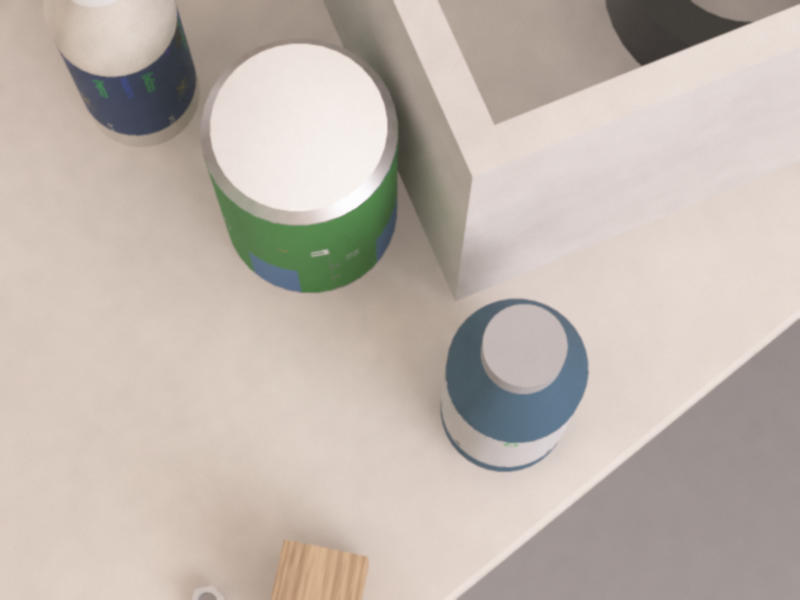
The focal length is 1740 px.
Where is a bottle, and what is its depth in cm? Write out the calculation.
Location: (512, 384)
Opposite edges: (448, 353), (572, 415)
Size in the image = sqrt((572 - 448)^2 + (415 - 353)^2) = 139 px
Real size ≈ 5.1 cm
Distance = focal length * real size / size in the image = 1740 * 5.1 / 139 = 63.8 cm
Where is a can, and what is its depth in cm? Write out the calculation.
Location: (304, 163)
Opposite edges: (206, 165), (397, 165)
Size in the image = 397 - 206 = 191 px
Real size ≈ 7.1 cm
Distance = focal length * real size / size in the image = 1740 * 7.1 / 191 = 64.7 cm
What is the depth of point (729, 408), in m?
1.68
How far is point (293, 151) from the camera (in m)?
0.65
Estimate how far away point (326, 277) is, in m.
0.72
